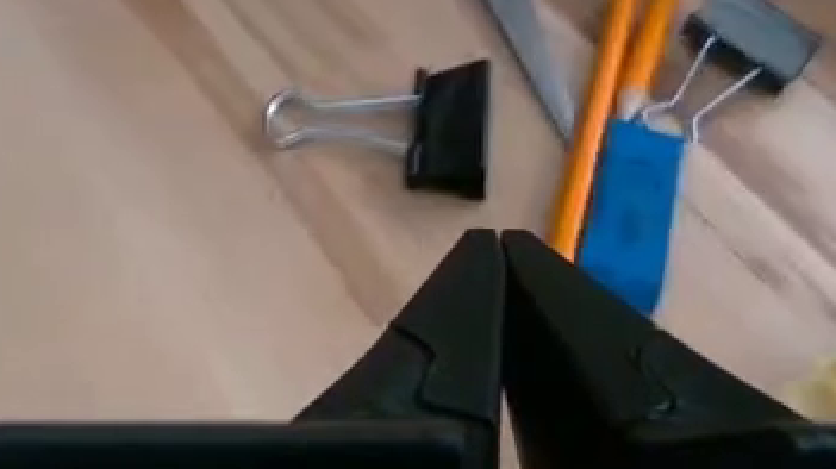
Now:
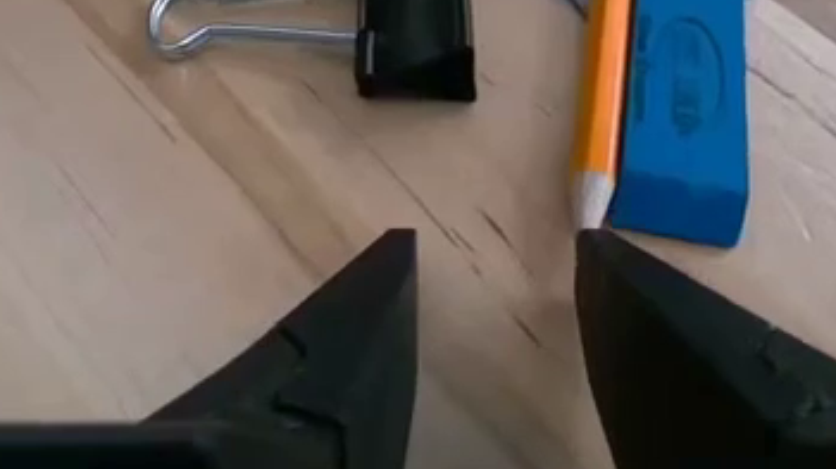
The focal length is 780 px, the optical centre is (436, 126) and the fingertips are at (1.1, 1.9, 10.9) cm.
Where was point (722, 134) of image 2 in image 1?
[651, 244]
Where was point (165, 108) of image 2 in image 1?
[274, 182]
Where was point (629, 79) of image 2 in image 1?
[593, 196]
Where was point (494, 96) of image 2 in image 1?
[497, 200]
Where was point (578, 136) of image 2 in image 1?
[550, 235]
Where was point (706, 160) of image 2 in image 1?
[636, 262]
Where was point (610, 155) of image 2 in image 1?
[571, 250]
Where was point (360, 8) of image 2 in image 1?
[412, 125]
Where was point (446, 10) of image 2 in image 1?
[471, 137]
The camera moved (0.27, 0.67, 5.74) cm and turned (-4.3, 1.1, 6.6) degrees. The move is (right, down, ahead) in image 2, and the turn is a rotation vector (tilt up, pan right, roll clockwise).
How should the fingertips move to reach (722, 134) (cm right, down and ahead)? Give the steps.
Match in image 1: (651, 244)
Lens distortion: small
With the camera's turn undone = (651, 244) rotated by (4.3, -1.1, -6.6) degrees = (642, 160)
Disparity in x = 642 − 722 = -80 px
Pixels from centre = 642 − 436 = 206 px
Depth = (focal length × move right − pixels from centre × move ahead) ÷ disparity = (780 × 0.27 − 206 × 5.74) ÷ (-80) = (210.6 − 1182.44) ÷ (-80) = -971.84 ÷ (-80) = 12.1 cm
Right of the camera = (x − centre x) × depth ÷ focal length = (722 − 436) × 12.1 ÷ 780 = 4.4 cm
Down from the camera = (y − centre y) × depth ÷ focal length = (134 − 126) × 12.1 ÷ 780 = 0.1 cm
Offset = (right, down, depth) − fingertips = (4.4, 0.1, 12.1) − (1.1, 1.9, 10.9) = (3.3, -1.8, 1.2) cm
Is that point where the fingertips would close? no
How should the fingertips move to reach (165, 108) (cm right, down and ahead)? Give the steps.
Match in image 1: (274, 182)
Lens distortion: small
With the camera's turn undone = (274, 182) rotated by (4.3, -1.1, -6.6) degrees = (263, 143)
Disparity in x = 263 − 165 = 98 px
Pixels from centre = 263 − 436 = -173 px
Depth = (focal length × move right − pixels from centre × move ahead) ÷ disparity = (780 × 0.27 − (-173) × 5.74) ÷ 98 = (210.6 − (-993.02)) ÷ 98 = 1203.62 ÷ 98 = 12.3 cm
Right of the camera = (x − centre x) × depth ÷ focal length = (165 − 436) × 12.3 ÷ 780 = -4.3 cm
Down from the camera = (y − centre y) × depth ÷ focal length = (108 − 126) × 12.3 ÷ 780 = -0.3 cm
Offset = (right, down, depth) − fingertips = (-4.3, -0.3, 12.3) − (1.1, 1.9, 10.9) = (-5.4, -2.2, 1.4) cm
Is that point where the fingertips would close? no
